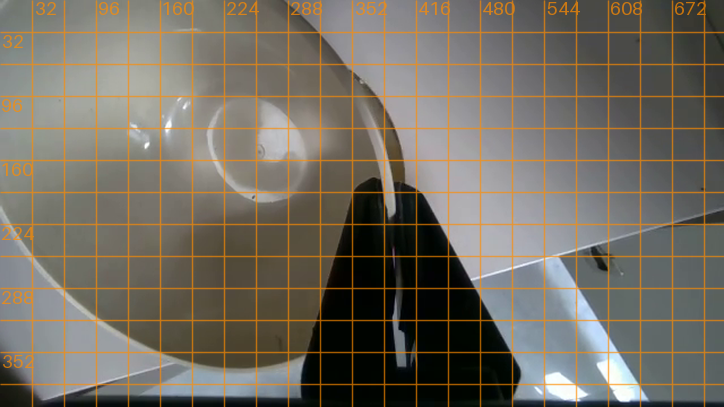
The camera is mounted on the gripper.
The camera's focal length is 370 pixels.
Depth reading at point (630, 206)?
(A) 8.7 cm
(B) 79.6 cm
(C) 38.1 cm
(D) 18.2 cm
D
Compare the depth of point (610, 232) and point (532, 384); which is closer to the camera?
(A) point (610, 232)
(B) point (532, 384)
A
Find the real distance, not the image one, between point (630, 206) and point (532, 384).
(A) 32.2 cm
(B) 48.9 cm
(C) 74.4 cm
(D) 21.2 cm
B
